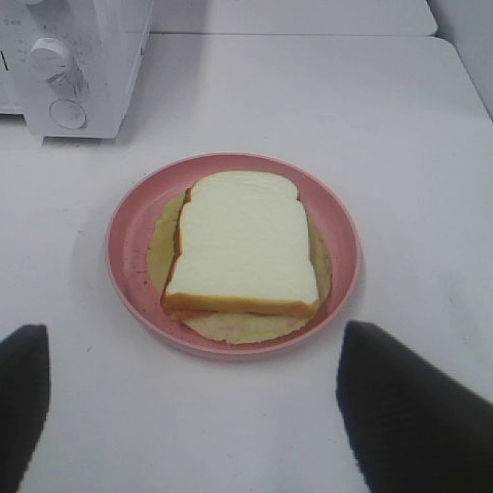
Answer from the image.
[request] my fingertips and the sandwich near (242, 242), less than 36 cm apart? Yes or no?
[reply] Yes
